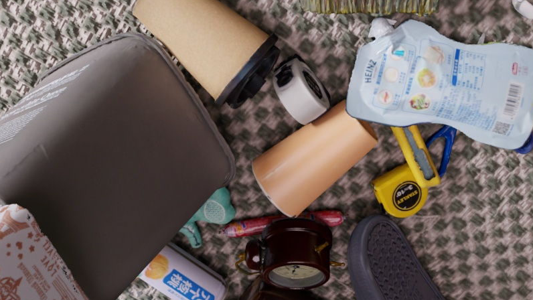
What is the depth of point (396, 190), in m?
0.674
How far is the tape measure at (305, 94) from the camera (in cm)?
63.4
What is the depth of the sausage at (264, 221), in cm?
71.8
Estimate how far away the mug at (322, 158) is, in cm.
65.7
